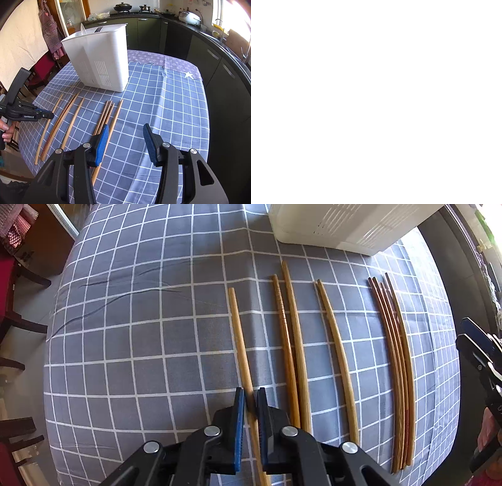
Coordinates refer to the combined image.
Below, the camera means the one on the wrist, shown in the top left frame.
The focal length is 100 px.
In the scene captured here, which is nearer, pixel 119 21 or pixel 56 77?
pixel 56 77

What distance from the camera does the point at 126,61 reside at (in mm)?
202

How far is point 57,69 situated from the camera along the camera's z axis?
48.97 inches

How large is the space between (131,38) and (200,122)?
5.544 ft

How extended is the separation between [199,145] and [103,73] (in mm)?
269

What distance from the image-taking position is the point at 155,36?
1323 millimetres

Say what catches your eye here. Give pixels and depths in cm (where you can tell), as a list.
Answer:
- hob [126,13]
- checked apron [50,31]
- white slotted caddy [102,59]: 17.0 cm
- mauve patterned cloth [164,60]: 32.0 cm
- rice cooker [189,16]

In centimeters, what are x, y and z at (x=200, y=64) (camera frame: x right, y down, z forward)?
(63.7, -33.3, 58.0)

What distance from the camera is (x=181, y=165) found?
13.7 cm

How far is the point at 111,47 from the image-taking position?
0.142 meters

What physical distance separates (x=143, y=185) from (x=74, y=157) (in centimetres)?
14.3

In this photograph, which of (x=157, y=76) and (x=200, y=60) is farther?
(x=200, y=60)

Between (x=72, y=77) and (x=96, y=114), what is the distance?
0.669ft

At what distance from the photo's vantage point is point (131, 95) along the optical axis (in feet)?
0.786

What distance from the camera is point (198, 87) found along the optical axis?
236 millimetres

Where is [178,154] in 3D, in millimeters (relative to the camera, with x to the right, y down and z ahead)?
(46, 43, 64)

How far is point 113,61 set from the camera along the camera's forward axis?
0.168 m

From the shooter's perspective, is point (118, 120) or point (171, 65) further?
point (171, 65)
